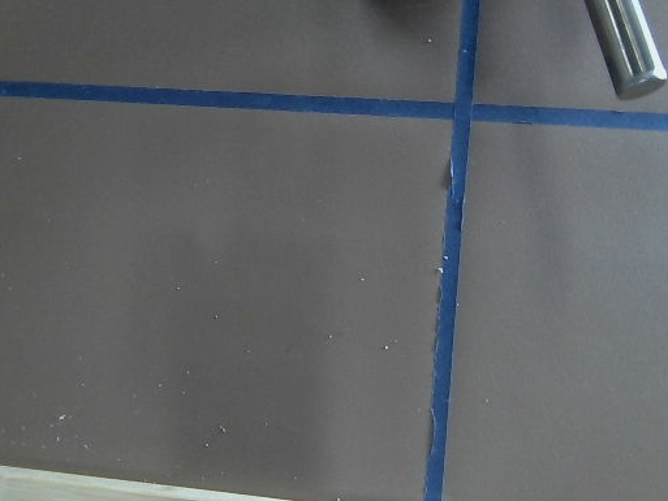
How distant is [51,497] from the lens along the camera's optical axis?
0.35 meters

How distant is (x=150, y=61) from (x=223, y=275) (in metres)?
0.14

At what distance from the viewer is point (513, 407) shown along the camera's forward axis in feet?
1.17

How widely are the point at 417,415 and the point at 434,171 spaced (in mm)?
147

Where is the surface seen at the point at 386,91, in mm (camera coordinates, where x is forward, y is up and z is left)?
(371, 96, -31)

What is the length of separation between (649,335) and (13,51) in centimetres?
42.9

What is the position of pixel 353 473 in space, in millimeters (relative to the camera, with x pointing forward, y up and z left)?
(359, -134, -12)

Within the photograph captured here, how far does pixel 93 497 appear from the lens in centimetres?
34.9

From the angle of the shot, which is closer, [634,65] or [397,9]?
[634,65]

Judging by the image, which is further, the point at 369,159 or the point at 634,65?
the point at 369,159

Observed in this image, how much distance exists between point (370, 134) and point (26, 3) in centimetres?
23.9

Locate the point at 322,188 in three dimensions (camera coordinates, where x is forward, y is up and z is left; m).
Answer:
(0.370, 0.038, 0.007)

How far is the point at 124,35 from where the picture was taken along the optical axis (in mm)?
381

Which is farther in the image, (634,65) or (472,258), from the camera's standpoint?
(472,258)

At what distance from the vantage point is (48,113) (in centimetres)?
38.1

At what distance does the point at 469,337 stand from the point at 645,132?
0.16 m

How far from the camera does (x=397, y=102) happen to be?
0.37m

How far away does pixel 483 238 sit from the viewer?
0.36 meters

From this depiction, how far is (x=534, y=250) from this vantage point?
1.186ft

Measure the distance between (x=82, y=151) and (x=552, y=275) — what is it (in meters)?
0.30

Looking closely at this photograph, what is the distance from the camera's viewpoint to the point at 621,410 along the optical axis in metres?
0.35
